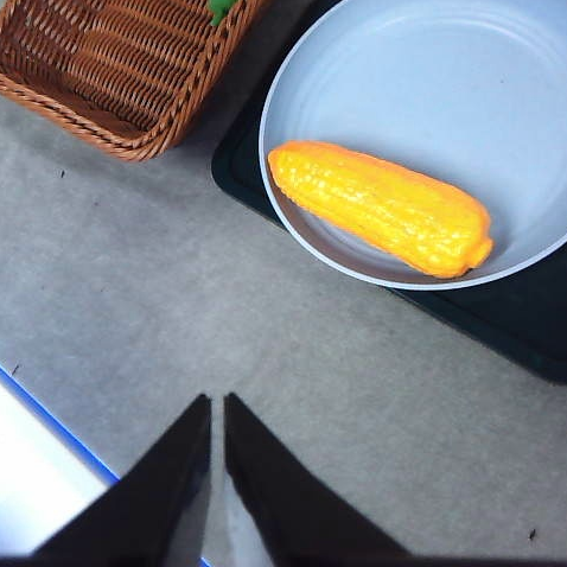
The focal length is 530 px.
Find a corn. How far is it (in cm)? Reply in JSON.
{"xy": [381, 205], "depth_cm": 29.2}
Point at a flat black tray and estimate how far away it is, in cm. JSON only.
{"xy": [526, 318], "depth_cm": 29.2}
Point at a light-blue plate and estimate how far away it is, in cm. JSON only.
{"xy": [444, 69], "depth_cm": 33.5}
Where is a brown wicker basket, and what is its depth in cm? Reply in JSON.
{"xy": [112, 56], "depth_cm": 42.9}
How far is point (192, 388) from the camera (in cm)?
35.5
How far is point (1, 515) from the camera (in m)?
0.38
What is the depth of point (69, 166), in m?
0.44
